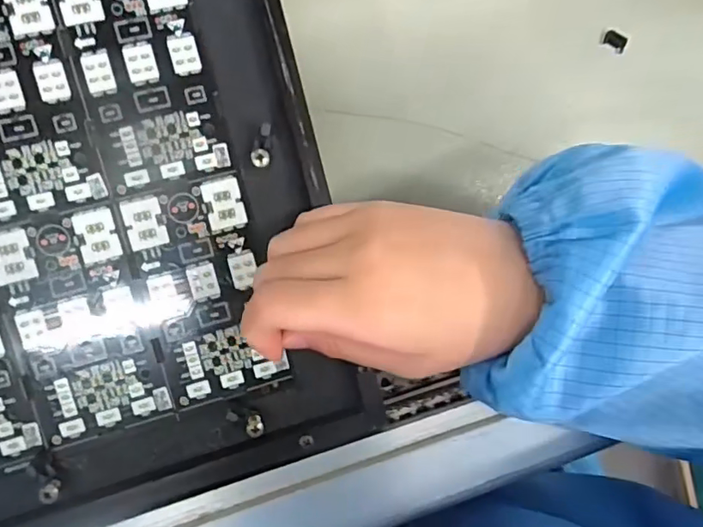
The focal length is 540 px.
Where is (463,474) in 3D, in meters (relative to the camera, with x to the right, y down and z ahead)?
(0.055, 0.104, 0.269)

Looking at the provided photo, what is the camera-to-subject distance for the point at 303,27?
1.106 feet

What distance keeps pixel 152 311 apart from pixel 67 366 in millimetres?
44

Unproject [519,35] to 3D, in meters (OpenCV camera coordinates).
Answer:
(0.119, -0.162, 0.387)

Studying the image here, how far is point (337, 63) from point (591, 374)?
24.3 cm

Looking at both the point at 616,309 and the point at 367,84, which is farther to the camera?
the point at 367,84

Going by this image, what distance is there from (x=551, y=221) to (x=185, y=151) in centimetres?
15.7

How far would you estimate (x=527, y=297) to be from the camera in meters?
0.205

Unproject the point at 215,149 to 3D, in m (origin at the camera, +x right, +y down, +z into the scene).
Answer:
(-0.062, -0.052, 0.240)

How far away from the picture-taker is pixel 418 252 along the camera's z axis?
0.200 meters

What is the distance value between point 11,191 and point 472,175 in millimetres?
269

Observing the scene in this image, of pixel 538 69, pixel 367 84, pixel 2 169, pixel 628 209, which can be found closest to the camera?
pixel 628 209

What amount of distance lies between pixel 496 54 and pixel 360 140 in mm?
121

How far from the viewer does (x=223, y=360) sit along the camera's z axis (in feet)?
0.809

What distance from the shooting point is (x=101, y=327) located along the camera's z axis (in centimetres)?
23.4

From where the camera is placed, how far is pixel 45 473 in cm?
22.6

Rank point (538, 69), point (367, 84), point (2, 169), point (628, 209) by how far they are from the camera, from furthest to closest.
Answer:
point (538, 69) > point (367, 84) > point (2, 169) > point (628, 209)

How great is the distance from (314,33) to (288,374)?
0.218 m

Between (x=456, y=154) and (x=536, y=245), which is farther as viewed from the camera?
(x=456, y=154)

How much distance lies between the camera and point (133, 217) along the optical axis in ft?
0.765

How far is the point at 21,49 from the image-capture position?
0.720ft

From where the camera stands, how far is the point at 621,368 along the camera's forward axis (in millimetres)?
208

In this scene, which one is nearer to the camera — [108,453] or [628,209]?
[628,209]
